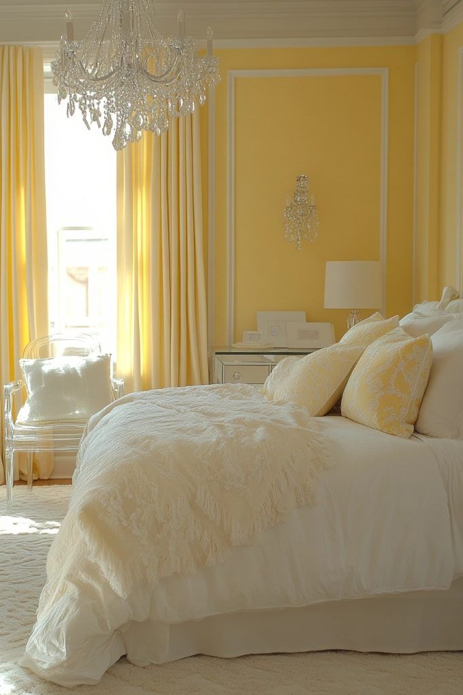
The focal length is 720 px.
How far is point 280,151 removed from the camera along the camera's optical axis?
4.96 metres

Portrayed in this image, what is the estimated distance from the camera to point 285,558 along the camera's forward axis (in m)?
2.22

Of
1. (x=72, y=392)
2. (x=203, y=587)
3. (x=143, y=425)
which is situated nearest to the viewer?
(x=203, y=587)

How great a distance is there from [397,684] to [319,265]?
323 centimetres

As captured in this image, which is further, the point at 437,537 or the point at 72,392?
the point at 72,392

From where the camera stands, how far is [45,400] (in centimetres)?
434

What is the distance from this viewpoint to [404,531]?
225cm

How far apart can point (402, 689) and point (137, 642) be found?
0.82 metres

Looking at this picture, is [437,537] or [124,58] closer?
[437,537]

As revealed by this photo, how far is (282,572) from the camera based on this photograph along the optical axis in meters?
2.21

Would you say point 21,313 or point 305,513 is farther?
point 21,313

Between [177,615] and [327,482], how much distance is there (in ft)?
2.00

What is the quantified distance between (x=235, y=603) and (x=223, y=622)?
16 cm

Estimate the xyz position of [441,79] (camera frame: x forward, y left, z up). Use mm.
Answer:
(4602, -1348, 1715)

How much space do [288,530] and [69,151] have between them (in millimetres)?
3758

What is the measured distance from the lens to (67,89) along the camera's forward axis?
2.88 metres

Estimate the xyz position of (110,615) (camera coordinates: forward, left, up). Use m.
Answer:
(2.06, 0.35, -0.77)

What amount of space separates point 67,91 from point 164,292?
2.13 metres

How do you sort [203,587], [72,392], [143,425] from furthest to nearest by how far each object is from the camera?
[72,392]
[143,425]
[203,587]

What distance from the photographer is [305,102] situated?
4.93 metres

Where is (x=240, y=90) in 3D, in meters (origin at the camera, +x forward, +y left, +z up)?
(4.92, -0.07, 1.76)

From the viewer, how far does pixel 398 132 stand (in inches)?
193

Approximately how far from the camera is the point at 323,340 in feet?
16.1
